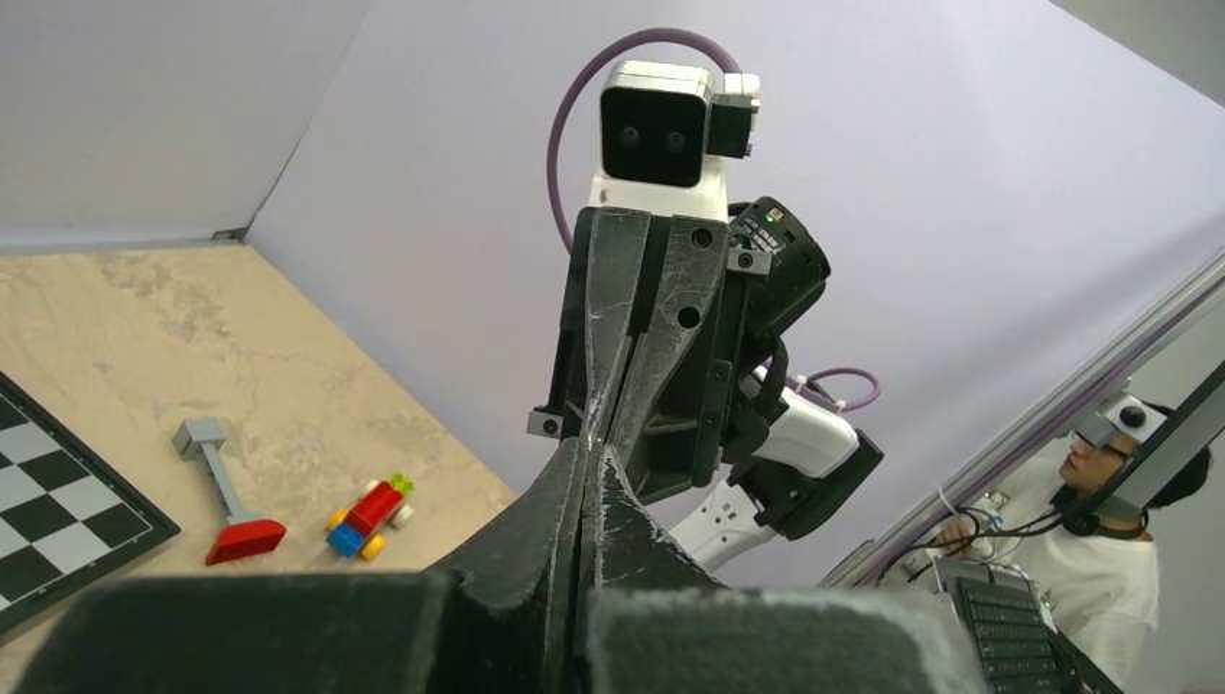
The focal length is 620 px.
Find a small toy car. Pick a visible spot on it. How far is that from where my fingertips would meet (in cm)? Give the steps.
Where the fingertips would meet: pixel (588, 454), depth ≈ 14.8 cm
Small toy car: pixel (380, 506), depth ≈ 66.4 cm
Ahead = object depth - fingertip depth = 66.4 - 14.8 = 51.6 cm
Right of the fingertips ≈ -25.2 cm
Down from the fingertips ≈ 14.1 cm
Straight-line distance = √(ahead² + right² + down²) = √(51.6² + (-25.2)² + 14.1²) = 59.1 cm
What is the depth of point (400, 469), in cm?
82.3
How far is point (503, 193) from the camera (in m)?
0.884
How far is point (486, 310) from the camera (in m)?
0.921
